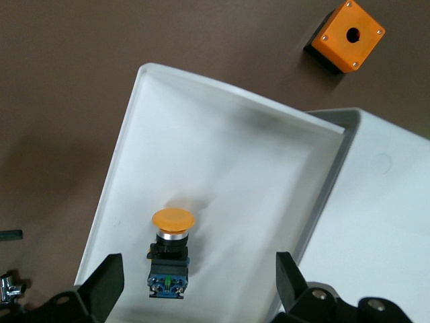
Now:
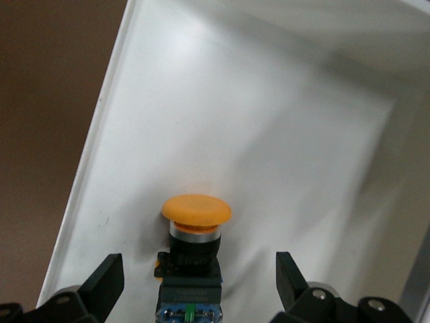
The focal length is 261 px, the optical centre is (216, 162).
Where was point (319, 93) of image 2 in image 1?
[258, 143]
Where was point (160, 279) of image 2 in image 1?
[150, 260]
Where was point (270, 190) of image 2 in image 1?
[224, 206]
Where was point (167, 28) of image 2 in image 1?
[156, 104]
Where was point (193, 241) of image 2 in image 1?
[169, 238]
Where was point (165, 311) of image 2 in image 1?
[153, 279]
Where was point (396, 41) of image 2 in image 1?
[295, 121]
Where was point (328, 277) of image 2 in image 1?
[266, 263]
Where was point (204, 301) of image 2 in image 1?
[176, 274]
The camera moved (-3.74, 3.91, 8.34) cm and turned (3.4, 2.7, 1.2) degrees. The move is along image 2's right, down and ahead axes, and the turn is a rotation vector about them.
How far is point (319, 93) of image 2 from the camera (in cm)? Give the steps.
Match in image 1: (258, 143)
Lens distortion: small
Without the rotation = (258, 143) rotated by (-3.4, -2.7, -1.2) degrees = (245, 158)
Parallax in x = 245 - 319 = -74 px
Pixels from centre = 245 - 216 = 29 px
Depth = (focal length × move right - pixels from centre × move ahead) / parallax = (261 × (-3.74) - 29 × 8.34) / (-74) = (-976.14 - 241.86) / (-74) = -1218 / (-74) = 16.5 cm
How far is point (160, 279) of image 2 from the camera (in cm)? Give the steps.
Match in image 1: (150, 260)
Lens distortion: small
Without the rotation = (150, 260) rotated by (-3.4, -2.7, -1.2) degrees = (137, 281)
Parallax in x = 137 - 160 = -23 px
Pixels from centre = 137 - 216 = -79 px
Depth = (focal length × move right - pixels from centre × move ahead) / parallax = (261 × (-3.74) - (-79) × 8.34) / (-23) = (-976.14 - (-658.86)) / (-23) = -317.28 / (-23) = 13.8 cm
